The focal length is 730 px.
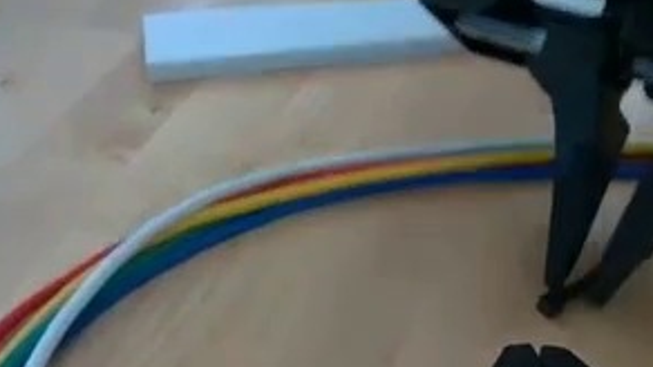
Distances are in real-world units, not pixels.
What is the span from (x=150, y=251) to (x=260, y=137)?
3.15 inches

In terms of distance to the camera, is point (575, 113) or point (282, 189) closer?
point (575, 113)

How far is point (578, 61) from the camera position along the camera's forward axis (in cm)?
24.0

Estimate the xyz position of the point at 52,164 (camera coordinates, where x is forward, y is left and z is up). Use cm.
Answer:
(31.5, 10.5, 0.6)

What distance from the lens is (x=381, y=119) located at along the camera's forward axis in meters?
0.332

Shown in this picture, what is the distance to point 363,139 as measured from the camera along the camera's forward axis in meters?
0.322

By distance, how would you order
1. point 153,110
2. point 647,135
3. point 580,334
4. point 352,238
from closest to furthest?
point 580,334 → point 352,238 → point 647,135 → point 153,110

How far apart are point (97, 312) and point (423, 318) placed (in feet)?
0.343

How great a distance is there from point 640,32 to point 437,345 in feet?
0.404

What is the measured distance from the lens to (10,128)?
333 millimetres

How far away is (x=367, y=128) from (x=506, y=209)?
0.253 feet

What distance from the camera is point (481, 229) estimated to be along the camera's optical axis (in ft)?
0.896

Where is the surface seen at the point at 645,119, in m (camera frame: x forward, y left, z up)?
(0.320, -0.147, 0.031)

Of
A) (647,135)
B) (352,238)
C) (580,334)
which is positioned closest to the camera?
(580,334)

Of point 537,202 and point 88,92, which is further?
point 88,92

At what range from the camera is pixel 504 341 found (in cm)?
23.0

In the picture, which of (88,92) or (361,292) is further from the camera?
(88,92)

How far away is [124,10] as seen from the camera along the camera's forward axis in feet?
1.365

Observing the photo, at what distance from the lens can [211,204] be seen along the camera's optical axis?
0.279 meters

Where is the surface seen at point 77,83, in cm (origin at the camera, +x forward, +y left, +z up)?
(36.1, 10.9, 4.3)

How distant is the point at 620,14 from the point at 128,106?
214 millimetres

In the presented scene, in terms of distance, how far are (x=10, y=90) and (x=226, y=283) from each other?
159 mm

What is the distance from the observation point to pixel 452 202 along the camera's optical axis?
28.7cm
